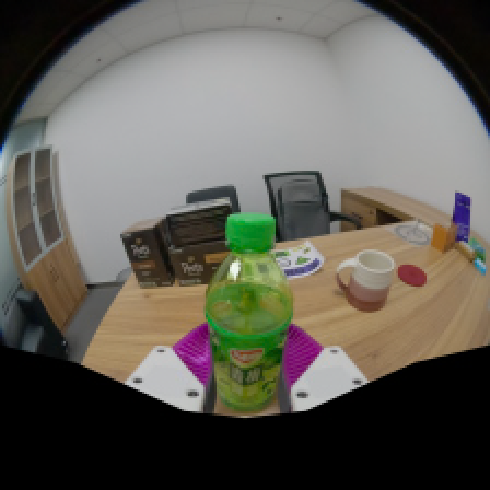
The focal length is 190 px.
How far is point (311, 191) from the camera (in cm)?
110.8
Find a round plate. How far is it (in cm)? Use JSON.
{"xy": [300, 259], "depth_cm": 45.6}
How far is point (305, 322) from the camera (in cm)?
27.7
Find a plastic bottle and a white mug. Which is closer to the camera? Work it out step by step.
Plastic bottle: pixel (250, 313), depth: about 9.2 cm
White mug: pixel (366, 274), depth: about 24.8 cm
Comparison: 9.2 < 24.8
Answer: plastic bottle
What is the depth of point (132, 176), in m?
1.348
